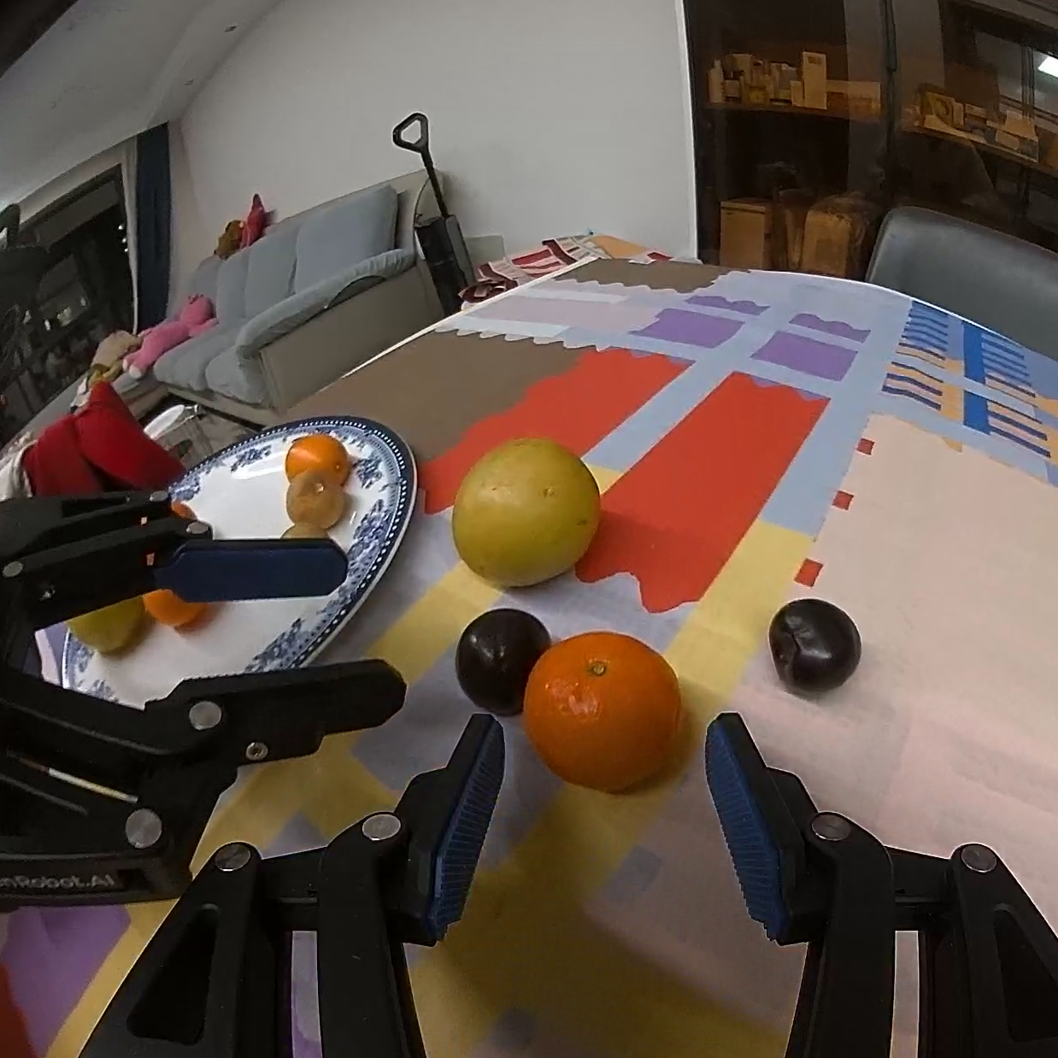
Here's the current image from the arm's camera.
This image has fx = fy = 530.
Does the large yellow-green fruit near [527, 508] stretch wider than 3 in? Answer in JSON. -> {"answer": false}
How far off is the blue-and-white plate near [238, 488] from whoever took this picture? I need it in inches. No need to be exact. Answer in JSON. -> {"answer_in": 10}
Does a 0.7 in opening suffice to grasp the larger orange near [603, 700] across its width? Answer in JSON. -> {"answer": false}
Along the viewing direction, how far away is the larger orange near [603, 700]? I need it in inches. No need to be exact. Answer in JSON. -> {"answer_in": 4}
